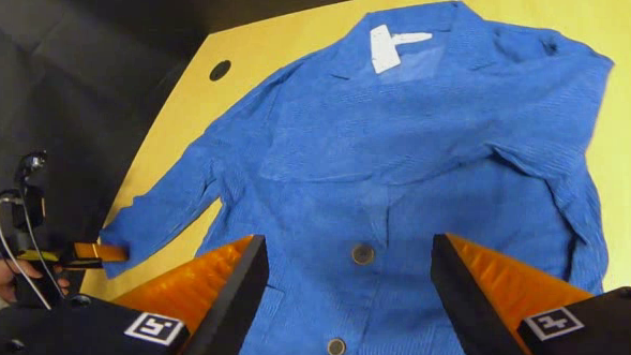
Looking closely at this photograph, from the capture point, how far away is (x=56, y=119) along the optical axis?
68.0 cm

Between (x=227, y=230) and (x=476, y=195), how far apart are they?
11.50 inches

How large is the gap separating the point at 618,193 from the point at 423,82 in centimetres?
25.4

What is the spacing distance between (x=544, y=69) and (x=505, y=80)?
0.05 metres

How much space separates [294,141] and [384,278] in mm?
223

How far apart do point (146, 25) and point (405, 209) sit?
73.6 cm

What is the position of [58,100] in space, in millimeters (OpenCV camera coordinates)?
(-645, -167, 661)

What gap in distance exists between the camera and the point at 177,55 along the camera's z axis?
30.64 inches

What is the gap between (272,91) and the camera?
505mm

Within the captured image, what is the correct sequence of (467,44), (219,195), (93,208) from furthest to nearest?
(93,208) > (219,195) > (467,44)

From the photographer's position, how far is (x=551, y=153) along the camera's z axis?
0.820 ft

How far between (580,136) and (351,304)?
267 mm

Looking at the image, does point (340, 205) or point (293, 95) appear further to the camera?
point (293, 95)

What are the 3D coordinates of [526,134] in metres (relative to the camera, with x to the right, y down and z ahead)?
(0.192, -0.035, 0.270)

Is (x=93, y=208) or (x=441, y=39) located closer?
(x=441, y=39)

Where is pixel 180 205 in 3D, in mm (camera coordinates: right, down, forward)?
(-205, 56, 499)

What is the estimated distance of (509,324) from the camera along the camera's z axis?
80 mm

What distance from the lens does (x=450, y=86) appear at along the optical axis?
0.34 metres

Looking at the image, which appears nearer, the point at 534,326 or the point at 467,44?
the point at 534,326

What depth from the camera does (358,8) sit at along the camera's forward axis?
0.50 meters

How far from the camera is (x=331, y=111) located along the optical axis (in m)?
0.42

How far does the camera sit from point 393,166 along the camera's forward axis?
13.28 inches

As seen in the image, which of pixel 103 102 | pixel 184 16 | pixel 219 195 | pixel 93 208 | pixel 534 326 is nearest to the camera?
pixel 534 326
